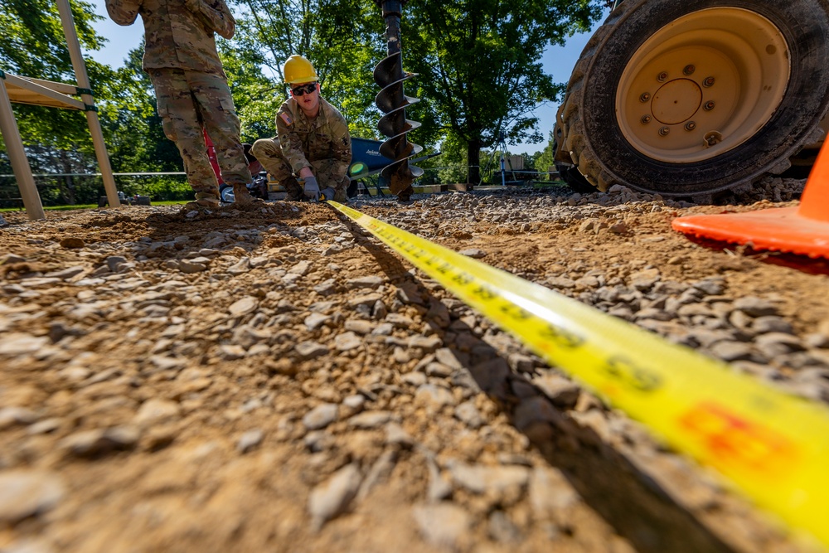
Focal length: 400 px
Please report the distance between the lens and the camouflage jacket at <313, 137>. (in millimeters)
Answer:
Looks like 2973 millimeters.
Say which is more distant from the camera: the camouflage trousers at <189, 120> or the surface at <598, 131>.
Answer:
The camouflage trousers at <189, 120> is the farther one.
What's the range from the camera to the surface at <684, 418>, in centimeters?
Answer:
Roughly 55.2 centimeters from the viewpoint.
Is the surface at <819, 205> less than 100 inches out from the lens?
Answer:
Yes.
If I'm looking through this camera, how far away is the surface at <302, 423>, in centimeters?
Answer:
About 71.4 centimeters from the camera.
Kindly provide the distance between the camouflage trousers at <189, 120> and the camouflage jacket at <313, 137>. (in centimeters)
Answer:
approx 99.1 centimeters
